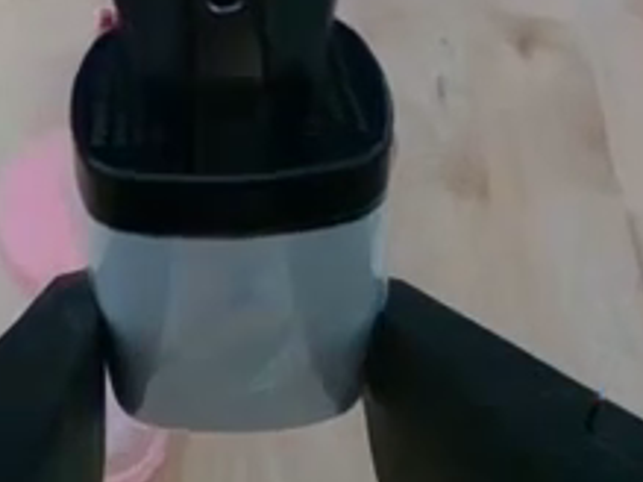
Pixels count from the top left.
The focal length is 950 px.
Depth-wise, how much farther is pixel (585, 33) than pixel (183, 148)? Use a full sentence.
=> Behind pixel (183, 148), at a greater camera distance, sits pixel (585, 33), by 314 mm.
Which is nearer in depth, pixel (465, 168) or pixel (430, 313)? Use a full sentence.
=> Comparing pixel (465, 168) and pixel (430, 313), the smaller distance from the camera belongs to pixel (430, 313).
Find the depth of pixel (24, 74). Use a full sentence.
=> Pixel (24, 74) is at a depth of 326 mm.
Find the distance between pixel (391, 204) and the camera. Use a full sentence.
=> Seen from the camera, pixel (391, 204) lies at a depth of 325 mm.
